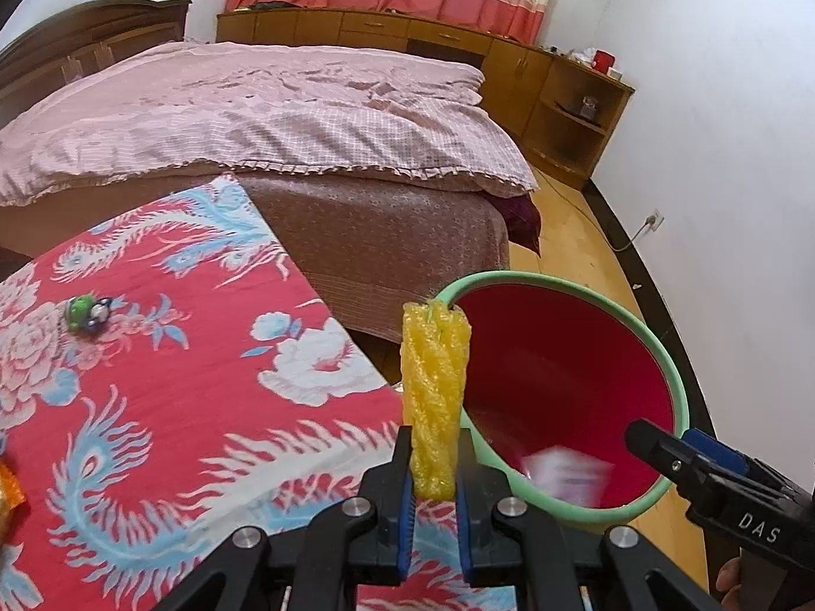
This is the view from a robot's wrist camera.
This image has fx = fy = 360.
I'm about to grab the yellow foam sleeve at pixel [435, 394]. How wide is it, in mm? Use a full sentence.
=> The yellow foam sleeve at pixel [435, 394] is roughly 20 mm across.
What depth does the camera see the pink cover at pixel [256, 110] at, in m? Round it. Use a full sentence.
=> In camera coordinates, the pink cover at pixel [256, 110] has a depth of 0.54 m.
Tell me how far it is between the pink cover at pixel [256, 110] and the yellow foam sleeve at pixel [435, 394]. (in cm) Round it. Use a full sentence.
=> The distance of the pink cover at pixel [256, 110] from the yellow foam sleeve at pixel [435, 394] is about 75 cm.
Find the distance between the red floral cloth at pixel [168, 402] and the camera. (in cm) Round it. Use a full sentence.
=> The red floral cloth at pixel [168, 402] sits 15 cm from the camera.
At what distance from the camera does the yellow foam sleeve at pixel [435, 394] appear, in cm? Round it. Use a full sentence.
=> Seen from the camera, the yellow foam sleeve at pixel [435, 394] lies at a depth of 11 cm.
